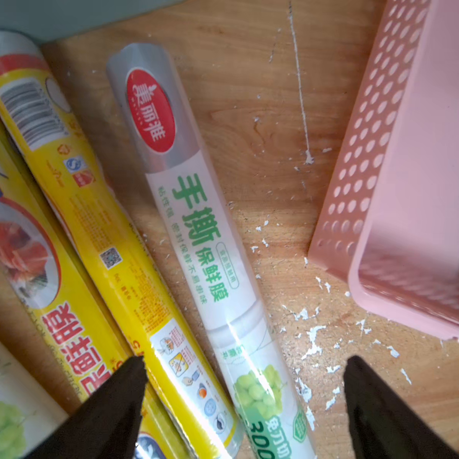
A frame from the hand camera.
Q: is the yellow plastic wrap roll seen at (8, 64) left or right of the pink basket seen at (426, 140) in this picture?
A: Left.
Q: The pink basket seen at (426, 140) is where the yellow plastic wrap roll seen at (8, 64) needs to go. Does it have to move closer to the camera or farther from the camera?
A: Farther.
